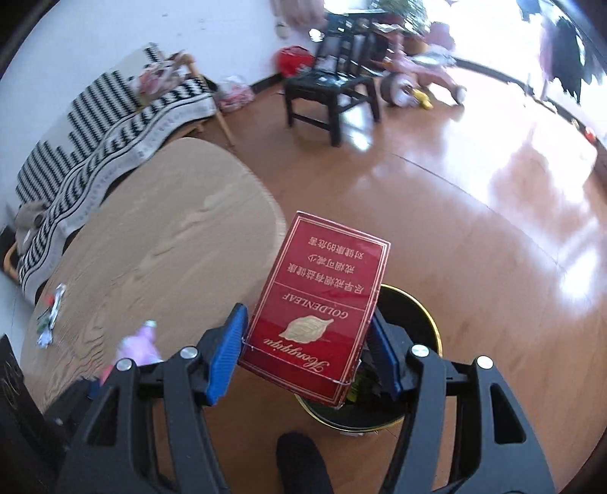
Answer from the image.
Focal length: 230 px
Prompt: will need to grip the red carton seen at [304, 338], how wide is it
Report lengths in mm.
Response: 53 mm

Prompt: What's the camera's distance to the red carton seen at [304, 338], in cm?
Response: 10.0 cm

